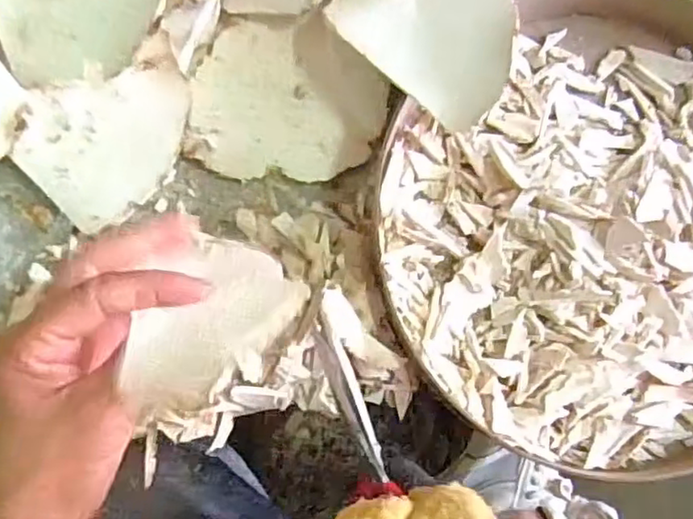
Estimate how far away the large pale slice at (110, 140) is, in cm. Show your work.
Edge pixels: (11, 150), (180, 150)
Actual size ≈ 10.0 cm
Size in pixels = 180 − 11 = 169 px
Focal length ≈ 630 px
Distance = focal length × actual size ÷ size in pixels = 630 × 10.0 ÷ 169 = 37.3 cm
